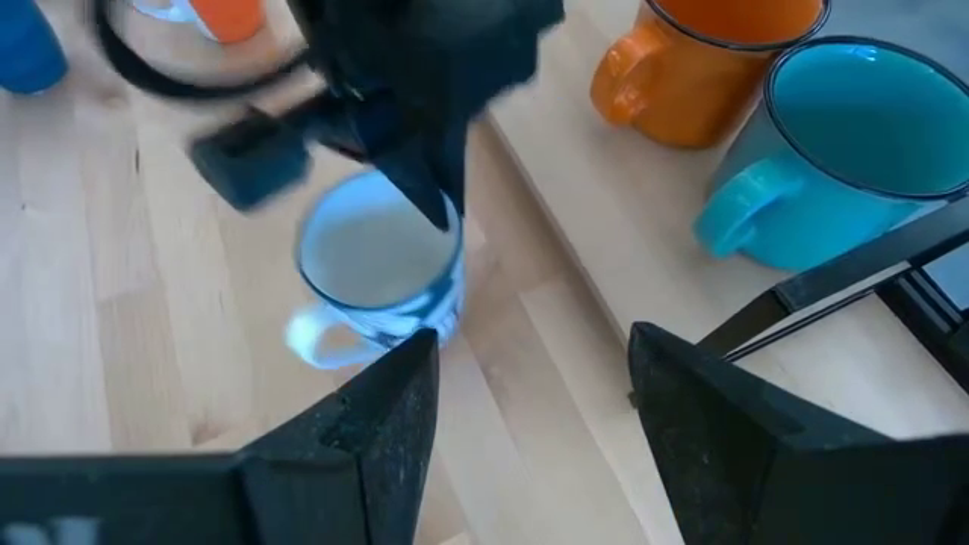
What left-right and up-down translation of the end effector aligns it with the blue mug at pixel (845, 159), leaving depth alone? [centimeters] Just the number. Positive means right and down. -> [21.9, -1.5]
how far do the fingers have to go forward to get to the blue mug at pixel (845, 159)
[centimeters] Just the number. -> 22.0
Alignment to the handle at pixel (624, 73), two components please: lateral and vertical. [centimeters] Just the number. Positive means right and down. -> [7.7, -6.6]
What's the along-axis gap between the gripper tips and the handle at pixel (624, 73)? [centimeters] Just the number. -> 23.4
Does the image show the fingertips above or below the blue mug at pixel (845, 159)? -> below
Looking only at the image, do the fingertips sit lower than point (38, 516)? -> no
